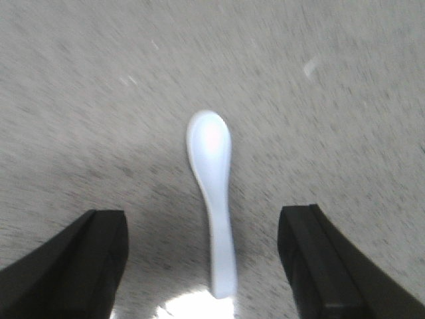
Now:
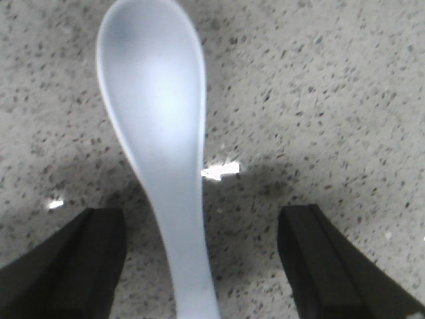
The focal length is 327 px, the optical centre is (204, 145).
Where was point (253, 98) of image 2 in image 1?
[247, 162]
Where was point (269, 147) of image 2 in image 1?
[255, 185]
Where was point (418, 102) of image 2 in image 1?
[326, 170]
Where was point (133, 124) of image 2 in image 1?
[196, 165]
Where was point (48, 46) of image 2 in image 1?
[160, 133]
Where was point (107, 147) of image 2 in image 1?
[181, 177]
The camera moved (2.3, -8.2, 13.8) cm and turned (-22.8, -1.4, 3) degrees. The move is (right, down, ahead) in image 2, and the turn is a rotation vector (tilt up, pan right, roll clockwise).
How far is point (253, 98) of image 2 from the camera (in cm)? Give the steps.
In image 1: (247, 162)
Lens distortion: small
With the camera's turn undone = (247, 162) rotated by (22.8, 1.4, -3) degrees = (256, 24)
Disparity in y = 24 - 98 = -74 px
Pixels from centre = 24 - 145 = -121 px
Depth = (focal length * move down - pixels from centre * move ahead) / disparity = (327 * (-8.2) - (-121) * 13.8) / (-74) = (-2681.4 - (-1669.8)) / (-74) = -1011.6 / (-74) = 13.7 cm
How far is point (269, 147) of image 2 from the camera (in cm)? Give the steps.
In image 1: (255, 185)
Lens distortion: small
With the camera's turn undone = (255, 185) rotated by (22.8, 1.4, -3) degrees = (264, 49)
Disparity in y = 49 - 147 = -98 px
Pixels from centre = 49 - 145 = -96 px
Depth = (focal length * move down - pixels from centre * move ahead) / disparity = (327 * (-8.2) - (-96) * 13.8) / (-98) = (-2681.4 - (-1324.8)) / (-98) = -1356.6 / (-98) = 13.8 cm
